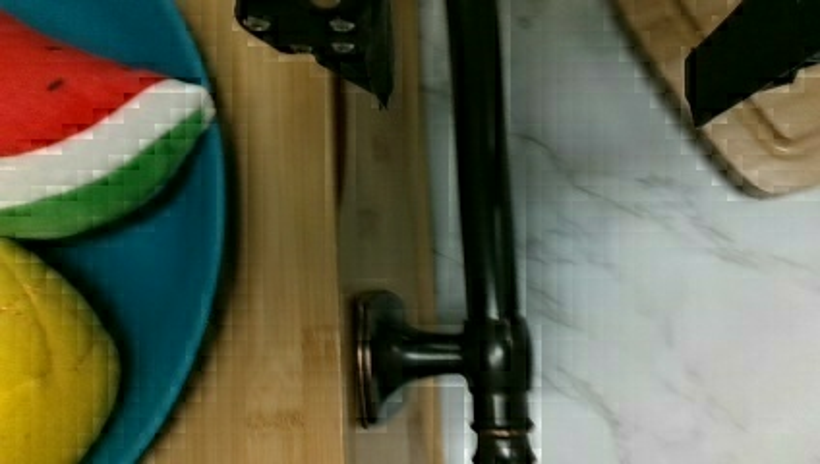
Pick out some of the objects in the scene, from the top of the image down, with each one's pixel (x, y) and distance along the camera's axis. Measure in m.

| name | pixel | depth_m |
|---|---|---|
| watermelon slice toy | [87, 140] | 0.174 |
| wooden board | [768, 144] | 0.272 |
| wooden board | [329, 188] | 0.207 |
| blue plate | [151, 277] | 0.216 |
| yellow toy fruit | [58, 366] | 0.176 |

